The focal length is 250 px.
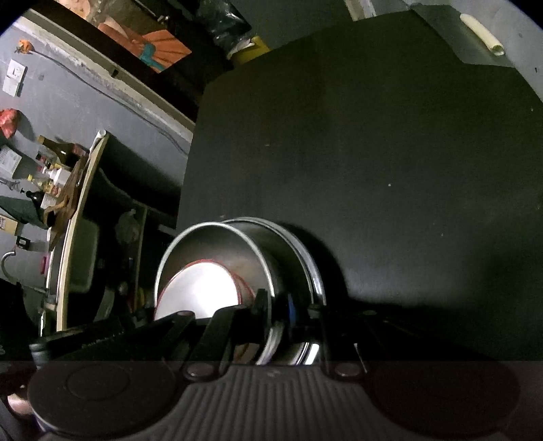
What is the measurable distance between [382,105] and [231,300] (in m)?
0.231

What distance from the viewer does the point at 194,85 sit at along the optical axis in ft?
4.575

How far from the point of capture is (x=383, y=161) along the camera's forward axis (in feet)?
0.665

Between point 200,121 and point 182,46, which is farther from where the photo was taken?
point 182,46

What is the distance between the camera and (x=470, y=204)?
0.154 m

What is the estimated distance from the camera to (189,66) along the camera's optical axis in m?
1.255

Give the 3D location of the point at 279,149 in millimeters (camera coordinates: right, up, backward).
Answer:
(5, 95, -267)

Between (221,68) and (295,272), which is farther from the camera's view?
(221,68)

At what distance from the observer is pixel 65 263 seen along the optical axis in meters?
0.607

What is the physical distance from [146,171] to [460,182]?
1.168 m

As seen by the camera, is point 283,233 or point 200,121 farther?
point 200,121

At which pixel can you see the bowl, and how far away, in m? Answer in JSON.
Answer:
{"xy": [237, 244], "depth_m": 0.166}

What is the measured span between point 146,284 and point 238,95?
984mm

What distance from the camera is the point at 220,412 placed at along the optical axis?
0.130 feet

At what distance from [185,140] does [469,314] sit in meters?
0.992

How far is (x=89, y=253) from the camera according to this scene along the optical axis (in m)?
0.776

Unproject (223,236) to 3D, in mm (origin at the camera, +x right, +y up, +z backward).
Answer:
(-35, -1, -168)

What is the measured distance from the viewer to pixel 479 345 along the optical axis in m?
0.123

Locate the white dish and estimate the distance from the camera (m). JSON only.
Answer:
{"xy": [200, 288], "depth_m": 0.156}
